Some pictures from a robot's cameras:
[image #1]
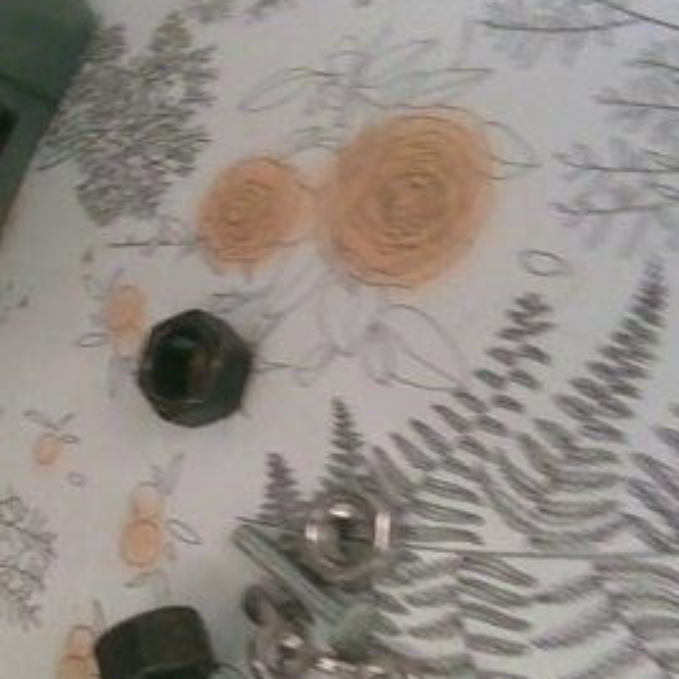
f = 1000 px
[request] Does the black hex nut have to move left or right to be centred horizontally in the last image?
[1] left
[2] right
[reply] 2
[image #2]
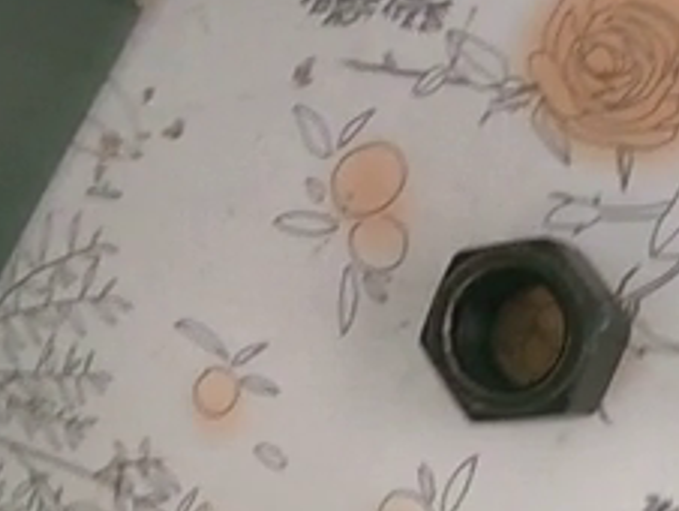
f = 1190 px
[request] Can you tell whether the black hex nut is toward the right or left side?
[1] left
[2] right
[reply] 2
